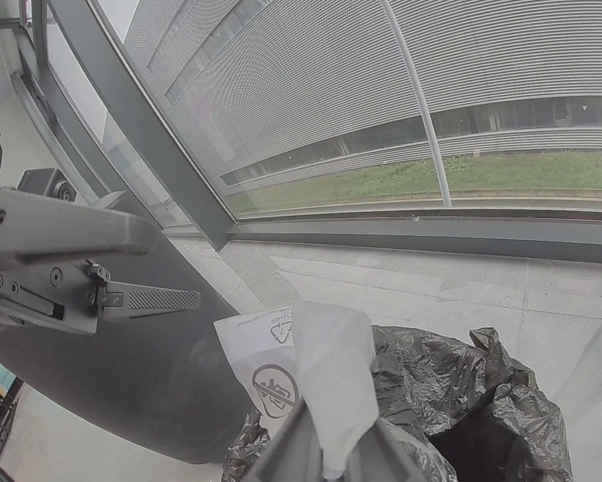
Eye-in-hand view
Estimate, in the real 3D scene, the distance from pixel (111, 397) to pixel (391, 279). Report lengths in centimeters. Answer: 54.3 centimetres
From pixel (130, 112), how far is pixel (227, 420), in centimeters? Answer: 111.4 centimetres
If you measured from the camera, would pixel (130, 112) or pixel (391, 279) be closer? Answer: pixel (391, 279)
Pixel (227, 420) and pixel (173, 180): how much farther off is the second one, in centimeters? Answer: 68.4 centimetres
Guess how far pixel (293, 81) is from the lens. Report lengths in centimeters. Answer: 55.1 centimetres
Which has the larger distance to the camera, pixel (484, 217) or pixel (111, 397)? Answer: pixel (484, 217)
